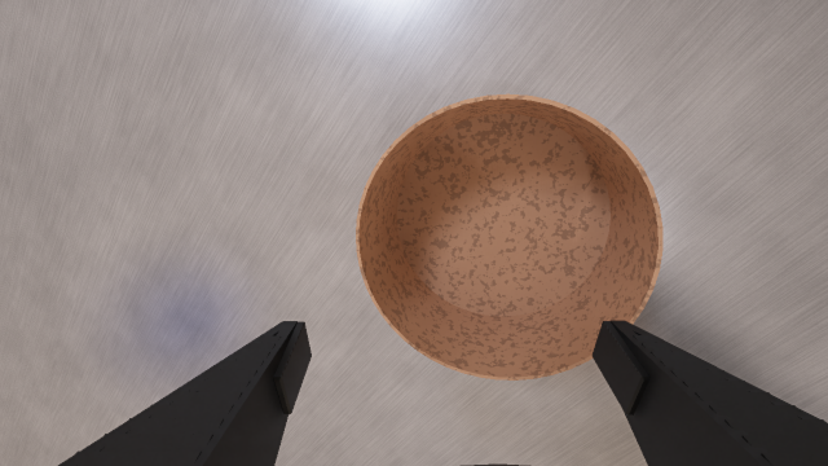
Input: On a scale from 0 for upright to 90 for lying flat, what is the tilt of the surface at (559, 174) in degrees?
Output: 90°
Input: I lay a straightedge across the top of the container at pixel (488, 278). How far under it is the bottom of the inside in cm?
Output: 5.4 centimetres
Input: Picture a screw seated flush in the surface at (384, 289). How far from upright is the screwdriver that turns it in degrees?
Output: 90°
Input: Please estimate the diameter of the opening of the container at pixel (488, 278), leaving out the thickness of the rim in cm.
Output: 11.6 centimetres
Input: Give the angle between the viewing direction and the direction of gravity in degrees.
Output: 21°
